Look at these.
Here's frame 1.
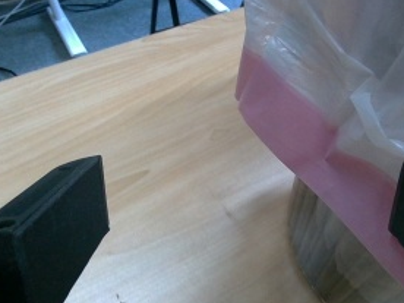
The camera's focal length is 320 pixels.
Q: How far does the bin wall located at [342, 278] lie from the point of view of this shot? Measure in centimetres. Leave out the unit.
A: 20.3
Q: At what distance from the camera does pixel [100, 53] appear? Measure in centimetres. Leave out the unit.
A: 38.9
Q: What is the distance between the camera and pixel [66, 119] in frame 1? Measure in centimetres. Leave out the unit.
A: 31.5
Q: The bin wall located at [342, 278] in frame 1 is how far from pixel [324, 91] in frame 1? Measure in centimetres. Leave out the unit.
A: 14.2
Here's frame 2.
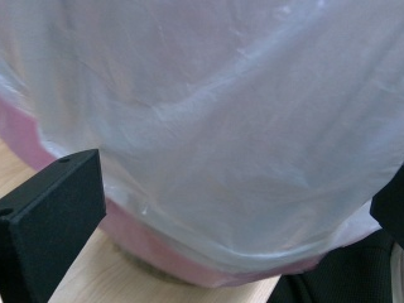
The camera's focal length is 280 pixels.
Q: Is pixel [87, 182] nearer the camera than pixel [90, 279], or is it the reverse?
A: pixel [87, 182]
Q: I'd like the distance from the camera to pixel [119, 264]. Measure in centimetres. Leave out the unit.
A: 23.2
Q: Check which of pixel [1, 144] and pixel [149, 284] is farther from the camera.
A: pixel [1, 144]
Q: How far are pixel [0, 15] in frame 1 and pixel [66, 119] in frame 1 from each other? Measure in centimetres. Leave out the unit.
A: 174.9
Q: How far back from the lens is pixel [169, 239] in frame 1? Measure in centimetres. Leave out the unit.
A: 23.1
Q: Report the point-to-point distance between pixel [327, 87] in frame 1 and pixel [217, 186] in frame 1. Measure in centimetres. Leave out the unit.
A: 15.1
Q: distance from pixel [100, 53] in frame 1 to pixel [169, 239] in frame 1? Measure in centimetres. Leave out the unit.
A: 25.9
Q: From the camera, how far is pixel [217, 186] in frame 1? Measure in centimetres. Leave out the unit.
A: 25.9
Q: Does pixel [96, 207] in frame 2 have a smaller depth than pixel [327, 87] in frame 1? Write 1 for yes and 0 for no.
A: 1
